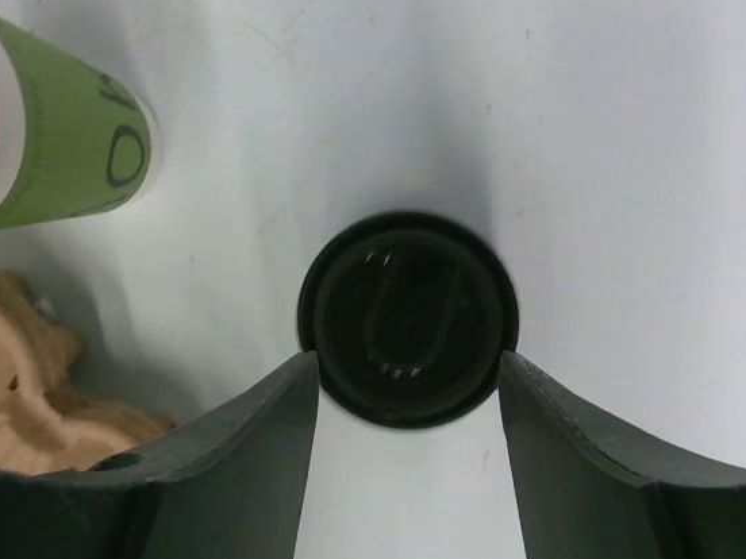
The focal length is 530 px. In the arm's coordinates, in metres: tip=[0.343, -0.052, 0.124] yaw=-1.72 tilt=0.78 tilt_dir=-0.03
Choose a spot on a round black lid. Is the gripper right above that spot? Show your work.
Round black lid: pixel (408, 319)
Going straight down, the gripper lands at: (427, 325)
Error right in the picture ≈ -0.008 m
Error up in the picture ≈ 0.003 m
Picture right, in the arm's axes = (cos(yaw), sin(yaw)) = (cos(-1.72), sin(-1.72)) = (-0.149, -0.989)
Picture up, in the arm's axes = (-sin(yaw), cos(yaw)) = (0.989, -0.149)
Move = error right × picture right + error up × picture up = -0.008 × (-0.149, -0.989) + 0.003 × (0.989, -0.149) = (0.004, 0.007) m
Goal = tip + move = (0.343, -0.052) + (0.004, 0.007) = (0.347, -0.045) m
Length of the move = √(0.004² + 0.007²) = 0.008 m
Lined up (within 0.02 m)? 0.008 < 0.02, so yes
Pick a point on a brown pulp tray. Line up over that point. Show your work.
Brown pulp tray: pixel (27, 407)
Going straight down, the gripper lands at: (427, 325)
Error right in the picture ≈ -0.174 m
Error up in the picture ≈ -0.036 m
Picture right, in the arm's axes = (cos(yaw), sin(yaw)) = (cos(-1.72), sin(-1.72)) = (-0.149, -0.989)
Picture up, in the arm's axes = (-sin(yaw), cos(yaw)) = (0.989, -0.149)
Move = error right × picture right + error up × picture up = -0.174 × (-0.149, -0.989) + (-0.036) × (0.989, -0.149) = (-0.010, 0.177) m
Goal = tip + move = (0.343, -0.052) + (-0.010, 0.177) = (0.333, 0.125) m
Length of the move = √((-0.010)² + 0.177²) = 0.177 m
Lined up before moving (within 0.02 m)? 0.177 ≥ 0.02, so no
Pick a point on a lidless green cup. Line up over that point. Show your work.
Lidless green cup: pixel (54, 123)
Going straight down, the gripper lands at: (427, 325)
Error right in the picture ≈ -0.119 m
Error up in the picture ≈ 0.073 m
Picture right, in the arm's axes = (cos(yaw), sin(yaw)) = (cos(-1.72), sin(-1.72)) = (-0.149, -0.989)
Picture up, in the arm's axes = (-sin(yaw), cos(yaw)) = (0.989, -0.149)
Move = error right × picture right + error up × picture up = -0.119 × (-0.149, -0.989) + 0.073 × (0.989, -0.149) = (0.090, 0.107) m
Goal = tip + move = (0.343, -0.052) + (0.090, 0.107) = (0.433, 0.055) m
Length of the move = √(0.090² + 0.107²) = 0.140 m
Lined up before moving (within 0.02 m)? 0.140 ≥ 0.02, so no
